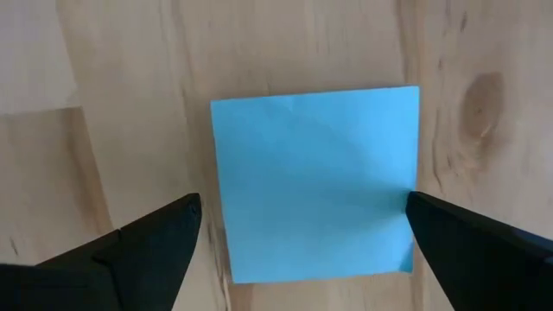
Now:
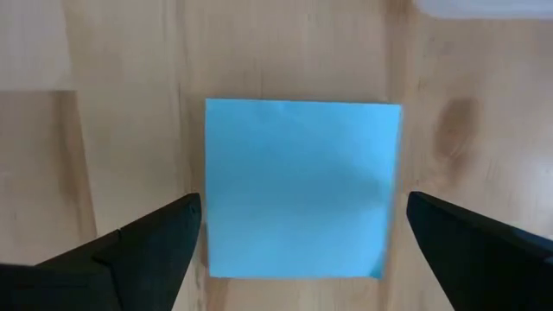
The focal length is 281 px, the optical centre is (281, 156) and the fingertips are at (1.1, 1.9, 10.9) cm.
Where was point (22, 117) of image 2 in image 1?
[33, 137]
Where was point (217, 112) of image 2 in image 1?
[223, 114]
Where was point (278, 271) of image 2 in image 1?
[304, 272]
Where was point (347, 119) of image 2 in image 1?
[361, 108]
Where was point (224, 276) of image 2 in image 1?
[247, 282]
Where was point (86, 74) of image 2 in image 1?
[91, 90]
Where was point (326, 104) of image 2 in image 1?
[339, 93]
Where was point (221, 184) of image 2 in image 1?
[236, 187]
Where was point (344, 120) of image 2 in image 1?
[357, 109]
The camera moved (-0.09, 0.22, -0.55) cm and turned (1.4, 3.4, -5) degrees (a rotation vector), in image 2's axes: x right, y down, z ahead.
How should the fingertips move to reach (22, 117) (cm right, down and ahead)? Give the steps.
In image 1: (33, 137)
Lens distortion: small
With the camera's turn undone = (33, 137) rotated by (-1.4, -3.4, 5) degrees = (5, 120)
Shift in x = 5 - 22 = -17 px
Pixels from centre = 5 - 281 = -276 px
Depth = (focal length * move right - pixels from centre * move ahead) / shift = (281 * (-0.09) - (-276) * (-0.55)) / (-17) = (-25.29 - 151.8) / (-17) = -177.09 / (-17) = 10.4 cm
Right of the camera = (x - centre x) * depth / focal length = (22 - 281) * 10.4 / 281 = -9.6 cm
Down from the camera = (y - centre y) * depth / focal length = (117 - 156) * 10.4 / 281 = -1.4 cm
Offset = (right, down, depth) - fingertips = (-9.6, -1.4, 10.4) - (1.1, 1.9, 10.9) = (-10.7, -3.3, -0.5) cm
Is that point where the fingertips would close? no
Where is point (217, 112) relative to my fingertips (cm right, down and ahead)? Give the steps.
In image 1: (223, 114)
Lens distortion: small
With the camera's turn undone = (223, 114) rotated by (-1.4, -3.4, 5) degrees = (209, 115)
Shift in x = 209 - 217 = -8 px, too small to triangulate
Estimated depth ≈ 10.5 cm
Right of the camera = (x - centre x) * depth / focal length = (217 - 281) * 10.5 / 281 = -2.4 cm
Down from the camera = (y - centre y) * depth / focal length = (112 - 156) * 10.5 / 281 = -1.6 cm
Offset = (right, down, depth) - fingertips = (-2.4, -1.6, 10.5) - (1.1, 1.9, 10.9) = (-3.5, -3.5, -0.4) cm
Is that point where the fingertips would close? no
